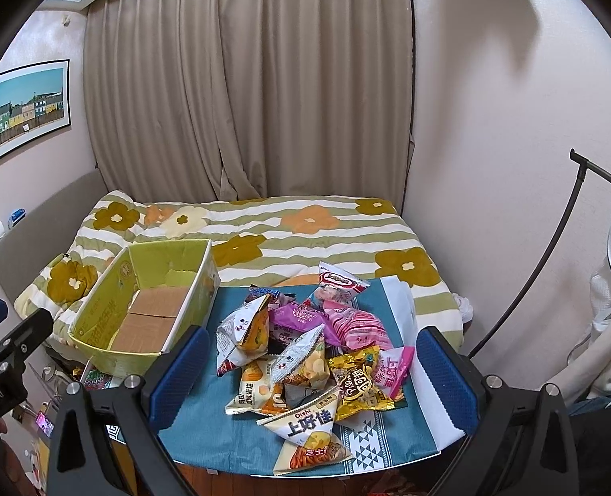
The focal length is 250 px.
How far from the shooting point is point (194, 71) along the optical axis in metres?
1.027

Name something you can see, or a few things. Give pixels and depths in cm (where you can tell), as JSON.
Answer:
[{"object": "empty green cardboard box", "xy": [150, 306], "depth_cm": 49.6}, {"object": "gold bag", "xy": [361, 384], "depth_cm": 28.1}, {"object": "teal cloth", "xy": [214, 426], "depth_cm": 29.1}, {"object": "black lamp stand", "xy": [551, 245]}, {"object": "white Oishi bag", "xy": [307, 426], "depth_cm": 24.0}]

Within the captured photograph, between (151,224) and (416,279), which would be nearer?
(416,279)

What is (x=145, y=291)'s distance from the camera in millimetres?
531

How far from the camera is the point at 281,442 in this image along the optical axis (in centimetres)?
27.6

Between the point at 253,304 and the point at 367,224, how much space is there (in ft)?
2.968

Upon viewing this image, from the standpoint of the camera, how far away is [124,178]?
4.379 feet

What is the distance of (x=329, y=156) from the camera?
144.3cm

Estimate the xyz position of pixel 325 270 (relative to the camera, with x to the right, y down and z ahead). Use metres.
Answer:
(0.040, 0.045, 0.497)

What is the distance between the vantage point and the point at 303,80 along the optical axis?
1129mm

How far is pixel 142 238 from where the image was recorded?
1080 mm

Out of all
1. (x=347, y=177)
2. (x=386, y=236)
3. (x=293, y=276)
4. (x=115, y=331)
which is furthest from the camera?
(x=347, y=177)

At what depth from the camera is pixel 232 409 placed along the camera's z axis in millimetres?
296

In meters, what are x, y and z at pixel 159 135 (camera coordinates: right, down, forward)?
(-0.940, -0.735, 1.258)

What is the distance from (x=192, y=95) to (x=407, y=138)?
1.270 metres

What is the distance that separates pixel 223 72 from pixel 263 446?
153.9 centimetres

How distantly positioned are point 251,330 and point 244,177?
123.4 cm

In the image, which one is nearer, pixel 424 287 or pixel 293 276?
pixel 424 287
